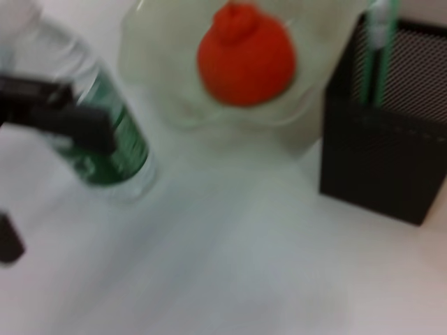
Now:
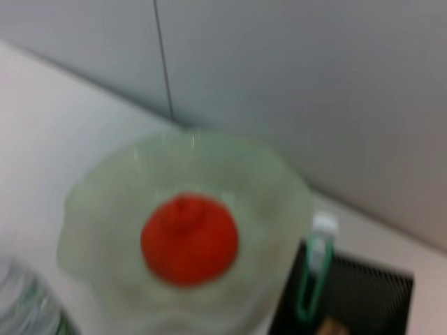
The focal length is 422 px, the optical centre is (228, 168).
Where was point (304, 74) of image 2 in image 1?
out of view
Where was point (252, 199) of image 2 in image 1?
[313, 22]
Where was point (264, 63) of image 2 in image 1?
out of view
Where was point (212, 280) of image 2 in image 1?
[268, 98]
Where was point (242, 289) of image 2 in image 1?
[299, 106]
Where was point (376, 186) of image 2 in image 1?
out of view
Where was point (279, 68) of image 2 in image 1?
out of view
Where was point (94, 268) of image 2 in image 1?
[150, 79]
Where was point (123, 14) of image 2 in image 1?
out of view
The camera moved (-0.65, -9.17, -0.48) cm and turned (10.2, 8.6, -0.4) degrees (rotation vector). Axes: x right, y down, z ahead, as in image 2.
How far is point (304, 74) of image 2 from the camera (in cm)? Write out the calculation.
Match in image 1: out of view, so can't triangulate
Depth ~ 38.6 cm
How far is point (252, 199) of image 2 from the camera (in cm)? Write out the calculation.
Match in image 1: (313, 22)
Lens distortion: small
With the camera's turn undone = (313, 22) rotated by (-10.2, -8.6, 0.4) degrees = (247, 104)
Disparity in y = 104 - 199 = -95 px
Pixels from centre = 104 - 168 = -64 px
Depth = (focal length * move down - pixels from centre * move ahead) / disparity = (422 * (-9.17) - (-64) * (-0.48)) / (-95) = (-3869.74 - 30.72) / (-95) = -3900.46 / (-95) = 41.1 cm
